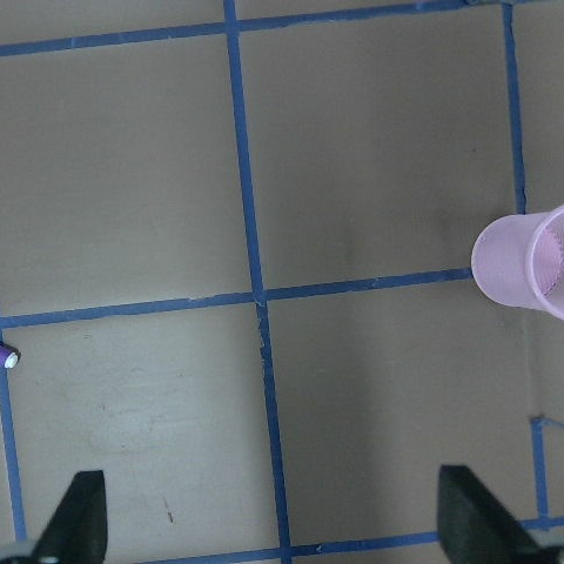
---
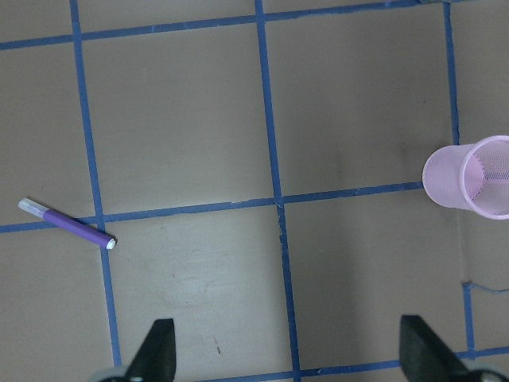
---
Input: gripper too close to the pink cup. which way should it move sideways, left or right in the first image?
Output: left
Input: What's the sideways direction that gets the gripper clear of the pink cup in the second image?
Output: left
